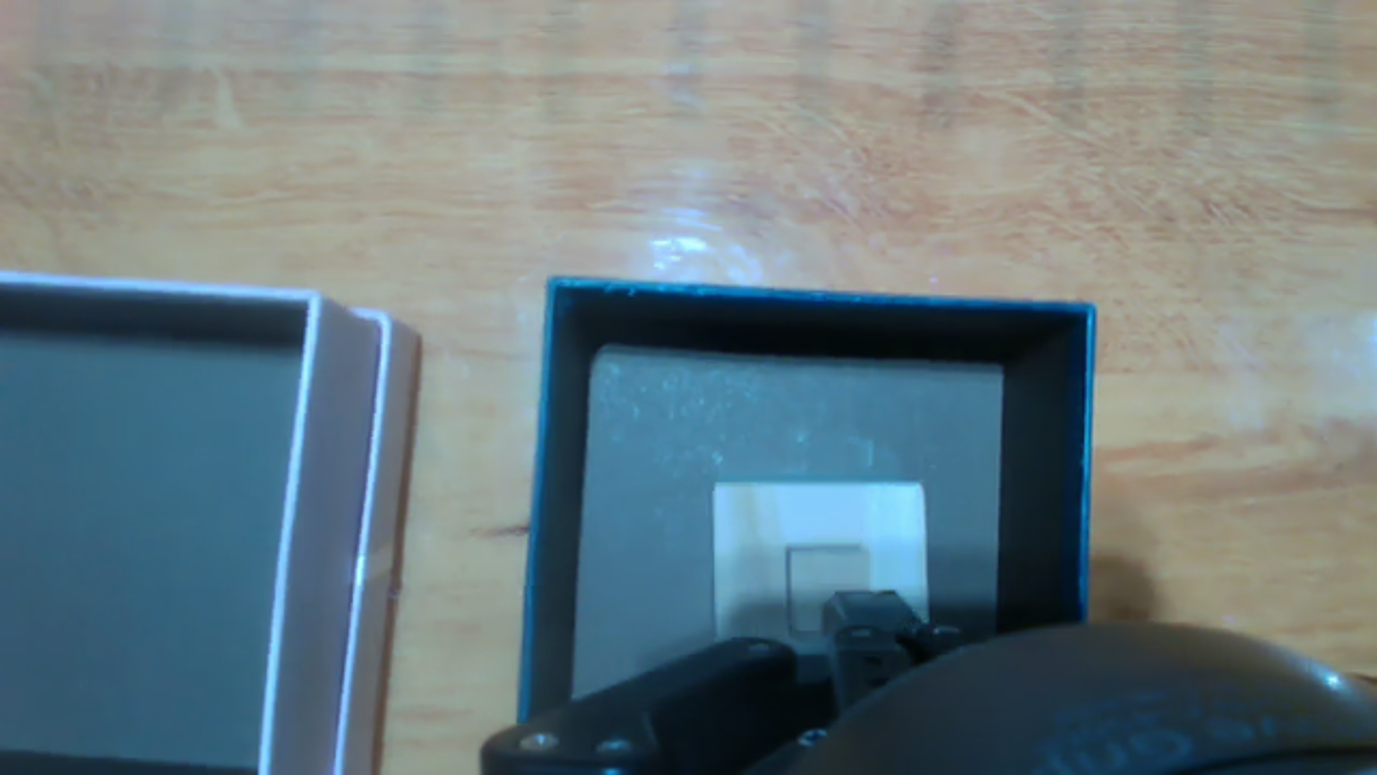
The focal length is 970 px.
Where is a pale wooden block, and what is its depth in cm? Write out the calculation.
Location: (820, 539)
Edges: (715, 561), (924, 561)
Apparent size = 924 − 715 = 209 px
Physical size ≈ 5.6 cm
Distance from the camera = focal length × physical size / apparent size = 970 × 5.6 / 209 = 26.0 cm
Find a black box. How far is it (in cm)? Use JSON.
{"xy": [719, 384], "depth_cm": 33.0}
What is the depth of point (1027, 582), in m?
0.296
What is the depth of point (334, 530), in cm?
28.0
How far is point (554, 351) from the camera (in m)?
0.267
